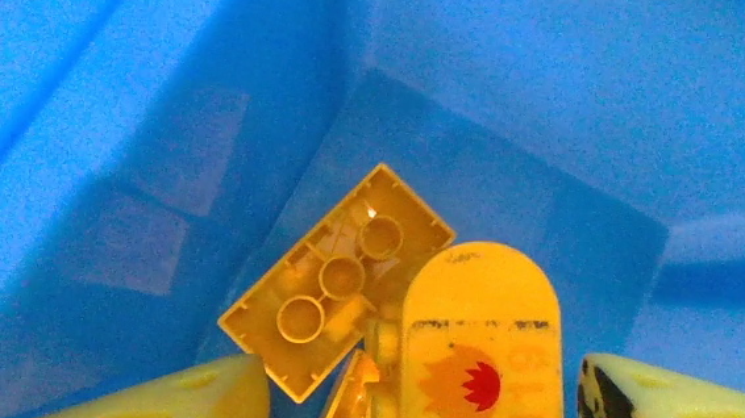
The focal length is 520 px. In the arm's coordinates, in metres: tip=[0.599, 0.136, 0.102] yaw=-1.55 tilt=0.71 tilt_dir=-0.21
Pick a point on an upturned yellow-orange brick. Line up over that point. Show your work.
Upturned yellow-orange brick: pixel (336, 278)
Going straight down, the gripper lands at: (406, 370)
Error right in the image ≈ -0.015 m
Error up in the image ≈ 0.021 m
Image right, in the arm's axes = (cos(yaw), sin(yaw)) = (cos(-1.55), sin(-1.55)) = (0.021, -1.000)
Image up, in the arm's axes = (-sin(yaw), cos(yaw)) = (1.000, 0.021)
Move = error right · image right + error up · image up = -0.015 · (0.021, -1.000) + 0.021 · (1.000, 0.021) = (0.021, 0.015) m
Goal = tip + move = (0.599, 0.136) + (0.021, 0.015) = (0.620, 0.151) m
Distance to move = √(0.021² + 0.015²) = 0.026 m
Lined up before moving (within 0.02 m)? 0.026 ≥ 0.02, so no
